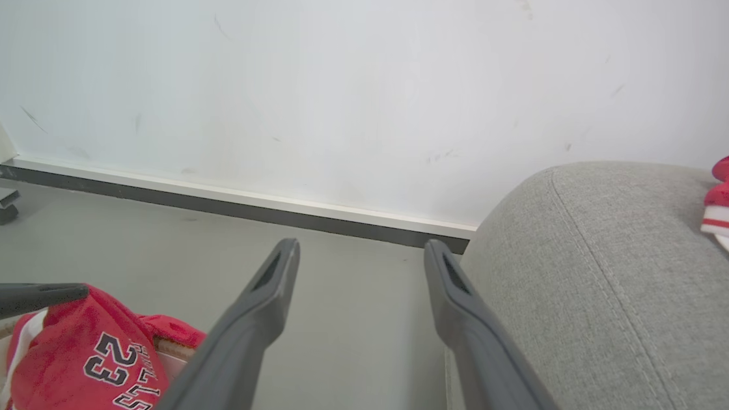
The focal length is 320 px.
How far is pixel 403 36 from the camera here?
0.459 m

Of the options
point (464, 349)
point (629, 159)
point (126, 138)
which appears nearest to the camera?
point (464, 349)

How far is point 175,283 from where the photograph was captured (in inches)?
21.52

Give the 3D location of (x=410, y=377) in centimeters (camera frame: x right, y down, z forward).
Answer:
(6.6, 25.3, 44.2)

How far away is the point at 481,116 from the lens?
0.501 m

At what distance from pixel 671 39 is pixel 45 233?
43.79 inches

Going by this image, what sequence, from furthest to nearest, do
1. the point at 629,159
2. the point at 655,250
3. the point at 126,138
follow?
the point at 126,138 > the point at 629,159 > the point at 655,250

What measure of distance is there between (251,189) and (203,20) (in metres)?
0.299

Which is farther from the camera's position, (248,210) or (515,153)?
(248,210)

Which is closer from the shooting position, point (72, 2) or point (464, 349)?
point (464, 349)

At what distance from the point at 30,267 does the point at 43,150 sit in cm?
30.0

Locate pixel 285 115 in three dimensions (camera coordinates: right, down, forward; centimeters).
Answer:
(-13.7, -15.4, 55.4)

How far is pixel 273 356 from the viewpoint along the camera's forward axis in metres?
0.453

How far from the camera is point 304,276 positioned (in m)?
0.582

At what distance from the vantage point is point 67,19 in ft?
1.690

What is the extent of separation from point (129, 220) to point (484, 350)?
0.804 metres

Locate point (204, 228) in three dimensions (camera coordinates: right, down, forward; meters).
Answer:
(-0.344, 0.049, 0.667)

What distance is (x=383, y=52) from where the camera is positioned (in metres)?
0.474

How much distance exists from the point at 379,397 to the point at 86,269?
0.567 metres

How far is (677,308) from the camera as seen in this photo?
0.144 metres

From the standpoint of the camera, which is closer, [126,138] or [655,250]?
[655,250]

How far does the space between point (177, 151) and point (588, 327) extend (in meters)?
0.704

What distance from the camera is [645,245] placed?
0.181 meters
